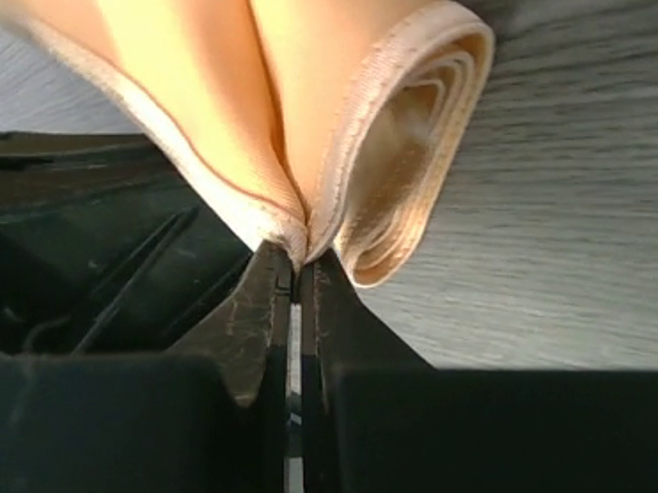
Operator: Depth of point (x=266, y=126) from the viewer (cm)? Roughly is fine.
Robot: 13 centimetres.
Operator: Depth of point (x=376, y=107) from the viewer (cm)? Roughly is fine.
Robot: 11 centimetres.
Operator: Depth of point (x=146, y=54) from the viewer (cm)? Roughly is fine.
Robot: 14 centimetres.
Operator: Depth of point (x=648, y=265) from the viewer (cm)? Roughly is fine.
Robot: 13 centimetres.
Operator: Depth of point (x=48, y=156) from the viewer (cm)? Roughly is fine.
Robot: 16 centimetres.
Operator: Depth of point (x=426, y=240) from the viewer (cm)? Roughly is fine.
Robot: 17 centimetres.
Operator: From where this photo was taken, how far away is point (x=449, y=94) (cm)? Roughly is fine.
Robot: 13 centimetres.
